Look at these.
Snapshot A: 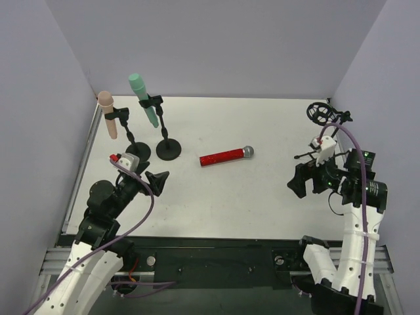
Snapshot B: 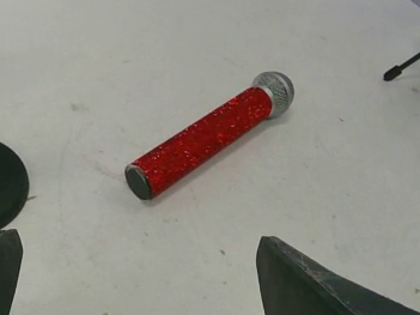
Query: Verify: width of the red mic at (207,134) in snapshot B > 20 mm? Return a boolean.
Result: true
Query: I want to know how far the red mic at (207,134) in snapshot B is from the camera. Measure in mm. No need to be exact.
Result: The scene depth at the red mic at (207,134) in snapshot B is 473 mm.
